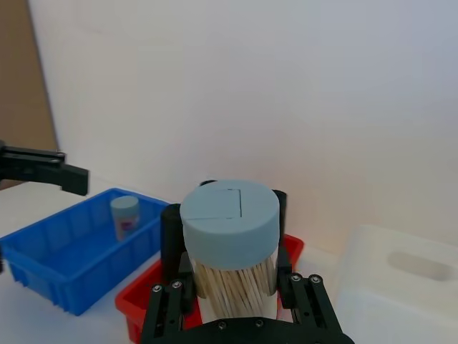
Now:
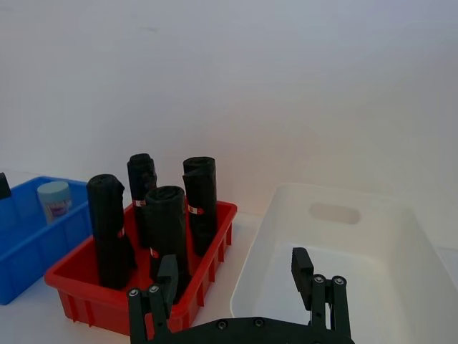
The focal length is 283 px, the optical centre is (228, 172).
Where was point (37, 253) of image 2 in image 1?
[107, 269]
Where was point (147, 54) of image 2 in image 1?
[223, 77]
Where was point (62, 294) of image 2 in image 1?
[130, 322]
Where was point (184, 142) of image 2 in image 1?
[252, 166]
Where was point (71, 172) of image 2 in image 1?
[140, 183]
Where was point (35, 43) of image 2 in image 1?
[120, 64]
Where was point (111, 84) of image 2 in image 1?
[185, 105]
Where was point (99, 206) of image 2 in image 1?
[170, 237]
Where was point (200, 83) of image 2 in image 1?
[275, 108]
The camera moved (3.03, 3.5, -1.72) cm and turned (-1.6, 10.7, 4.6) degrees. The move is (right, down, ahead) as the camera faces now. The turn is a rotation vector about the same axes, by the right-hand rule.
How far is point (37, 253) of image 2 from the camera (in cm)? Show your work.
In image 1: (107, 269)
Lens distortion: small
Corrected for the turn = (107, 269) rotated by (1.6, -10.7, -4.6) degrees = (49, 282)
Disparity in y = 282 - 253 = 29 px
Pixels from centre = 282 - 172 = 110 px
Depth = (focal length * move down - pixels from centre * move ahead) / disparity = (283 * 3.5 - 110 * (-1.72)) / 29 = (990.5 - (-189.2)) / 29 = 1179.7 / 29 = 40.7 cm
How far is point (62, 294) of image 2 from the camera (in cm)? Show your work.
In image 1: (130, 322)
Lens distortion: small
Corrected for the turn = (130, 322) rotated by (1.6, -10.7, -4.6) degrees = (82, 334)
Disparity in y = 334 - 294 = 40 px
Pixels from centre = 334 - 172 = 162 px
Depth = (focal length * move down - pixels from centre * move ahead) / disparity = (283 * 3.5 - 162 * (-1.72)) / 40 = (990.5 - (-278.64)) / 40 = 1269.14 / 40 = 31.7 cm
